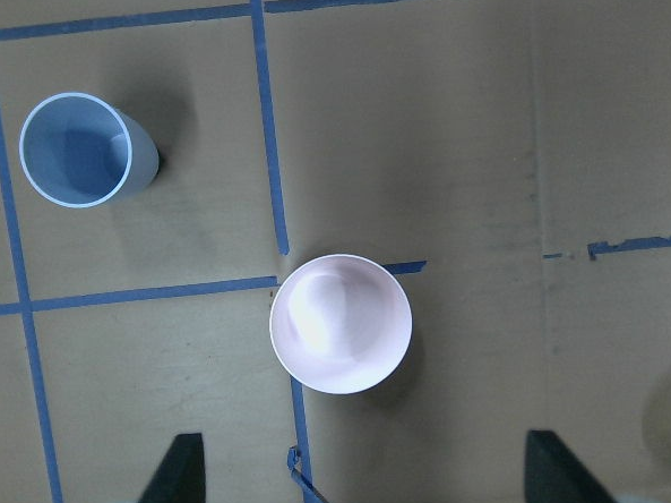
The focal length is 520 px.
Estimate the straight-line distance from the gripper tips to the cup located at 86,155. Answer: 14.8 inches
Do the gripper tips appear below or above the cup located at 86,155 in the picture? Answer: below
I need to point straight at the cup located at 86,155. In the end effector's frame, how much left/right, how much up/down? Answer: left: 8.4 inches, then up: 4.2 inches
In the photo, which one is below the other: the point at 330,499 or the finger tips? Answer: the point at 330,499
